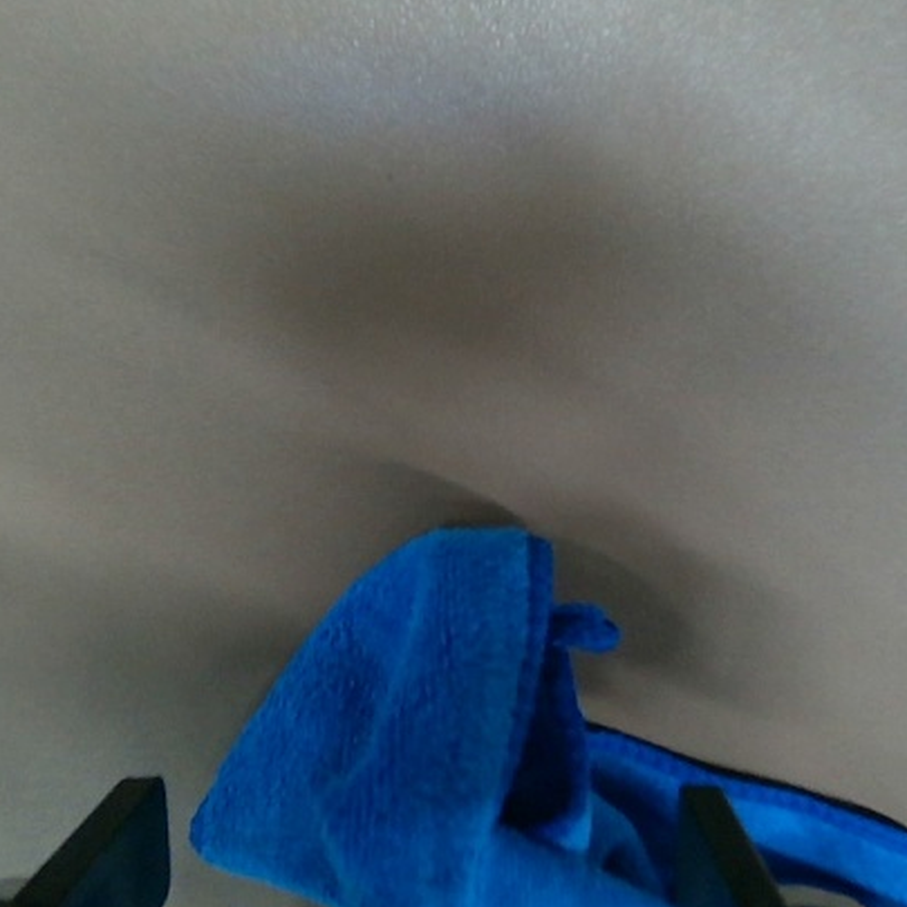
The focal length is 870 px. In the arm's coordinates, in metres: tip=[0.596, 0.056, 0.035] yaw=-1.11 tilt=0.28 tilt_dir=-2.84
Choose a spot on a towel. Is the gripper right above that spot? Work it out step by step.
Towel: at (417, 775)
Where the gripper would land: (430, 802)
Gap right in the image ≈ -0.001 m
Gap up in the image ≈ 0.012 m
Image right, in the arm's axes = (cos(yaw), sin(yaw)) = (cos(-1.11), sin(-1.11)) = (0.445, -0.896)
Image up, in the arm's axes = (-sin(yaw), cos(yaw)) = (0.896, 0.445)
Move = gap right · image right + gap up · image up = -0.001 · (0.445, -0.896) + 0.012 · (0.896, 0.445) = (0.010, 0.006) m
Target = tip + move = (0.596, 0.056) + (0.010, 0.006) = (0.606, 0.062) m
Distance to move = √(0.010² + 0.006²) = 0.012 m
Lined up (within 0.02 m)? 0.012 < 0.02, so yes
